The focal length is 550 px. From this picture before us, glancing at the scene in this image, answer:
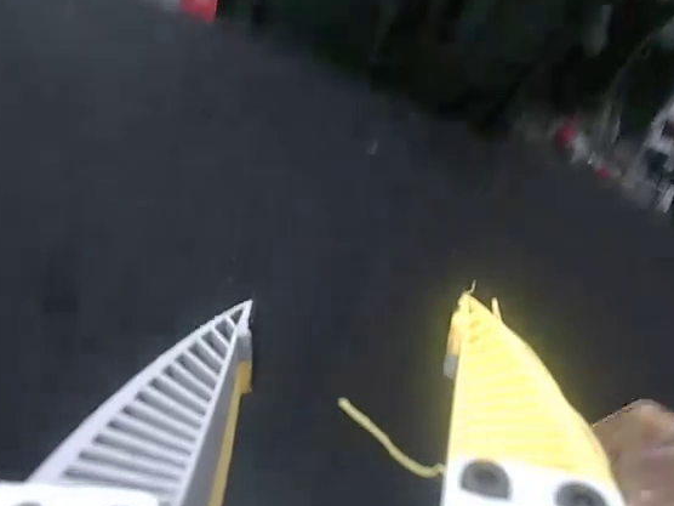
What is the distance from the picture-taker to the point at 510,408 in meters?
0.097

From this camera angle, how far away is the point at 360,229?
321 millimetres

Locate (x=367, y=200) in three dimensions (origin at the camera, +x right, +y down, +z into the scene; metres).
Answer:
(0.019, -0.032, 0.333)

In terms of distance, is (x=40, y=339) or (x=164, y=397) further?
(x=40, y=339)

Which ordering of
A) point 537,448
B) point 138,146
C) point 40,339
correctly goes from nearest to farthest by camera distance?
point 537,448
point 40,339
point 138,146

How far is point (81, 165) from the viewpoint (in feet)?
1.086

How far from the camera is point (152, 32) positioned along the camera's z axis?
412 millimetres

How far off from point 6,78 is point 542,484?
405 mm

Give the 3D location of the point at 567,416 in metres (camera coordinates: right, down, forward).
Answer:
(0.038, 0.027, 0.093)

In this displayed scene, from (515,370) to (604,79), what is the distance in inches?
60.07

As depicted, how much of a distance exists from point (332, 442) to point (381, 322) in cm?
6.7

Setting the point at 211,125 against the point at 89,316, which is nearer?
the point at 89,316

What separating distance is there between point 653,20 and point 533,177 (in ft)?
3.917

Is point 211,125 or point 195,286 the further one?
point 211,125

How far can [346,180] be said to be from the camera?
0.337 meters

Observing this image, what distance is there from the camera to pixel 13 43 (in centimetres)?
37.9

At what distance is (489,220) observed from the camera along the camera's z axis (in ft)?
1.126

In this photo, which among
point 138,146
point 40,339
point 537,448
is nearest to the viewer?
point 537,448

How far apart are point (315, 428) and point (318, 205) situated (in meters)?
0.126

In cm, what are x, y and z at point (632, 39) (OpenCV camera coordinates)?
(70.3, -50.9, 132.0)

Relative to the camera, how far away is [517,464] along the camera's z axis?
0.081 meters

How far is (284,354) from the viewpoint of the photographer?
276 millimetres
